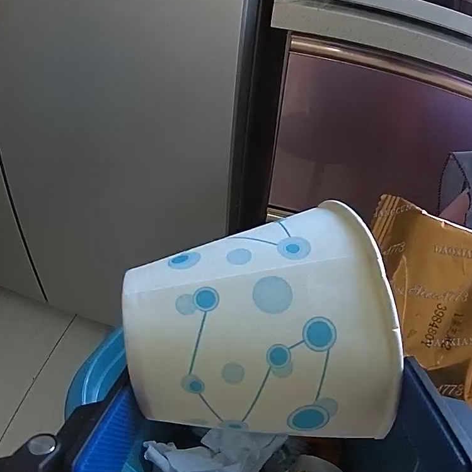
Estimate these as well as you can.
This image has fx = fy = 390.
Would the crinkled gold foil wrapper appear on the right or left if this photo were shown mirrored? left
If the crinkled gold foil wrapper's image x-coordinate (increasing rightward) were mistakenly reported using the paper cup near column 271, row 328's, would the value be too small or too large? too small
